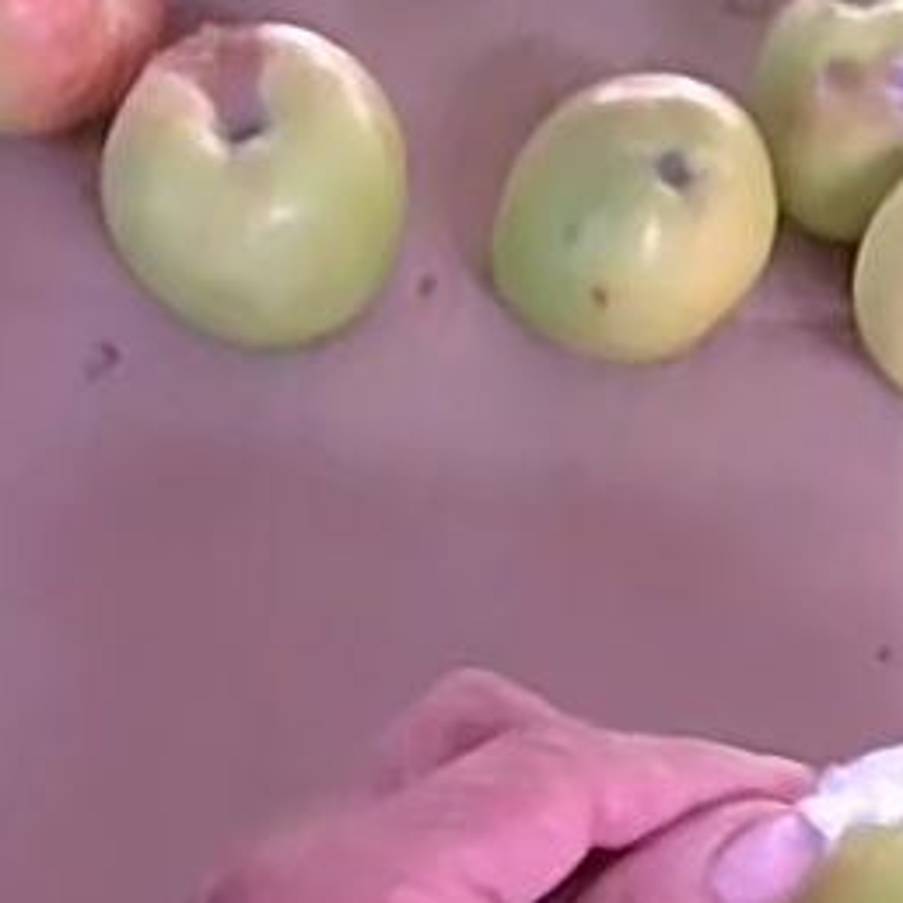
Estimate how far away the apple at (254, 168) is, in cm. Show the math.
Opposite edges: (252, 24), (252, 351)
Real size ≈ 7.6 cm
Size in pixels = 351 - 24 = 327 px
Focal length ≈ 2110 px
Depth = focal length × real size / size in pixels = 2110 × 7.6 / 327 = 49.0 cm
